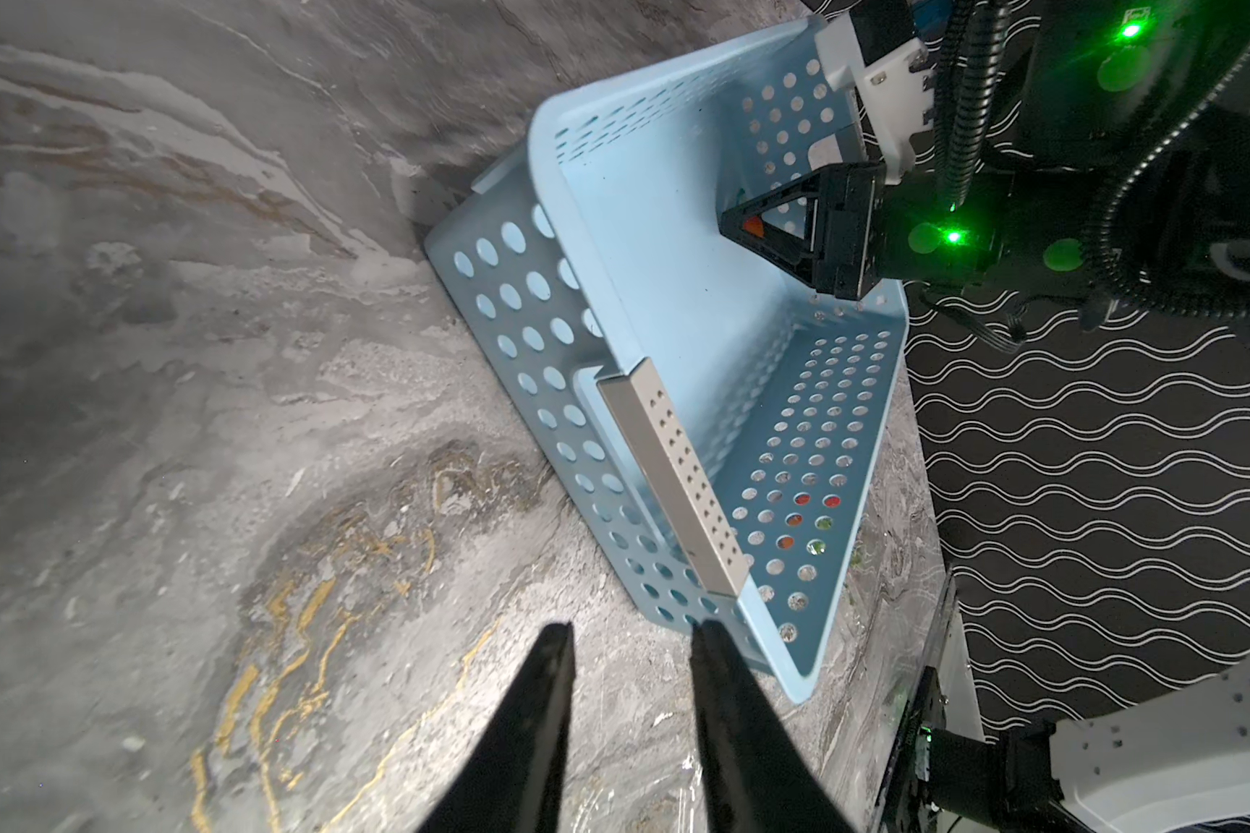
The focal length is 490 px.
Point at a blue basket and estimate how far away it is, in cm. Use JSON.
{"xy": [588, 267], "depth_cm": 12.2}
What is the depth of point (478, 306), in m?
0.170
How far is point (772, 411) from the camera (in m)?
0.331
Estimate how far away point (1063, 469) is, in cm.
63.2
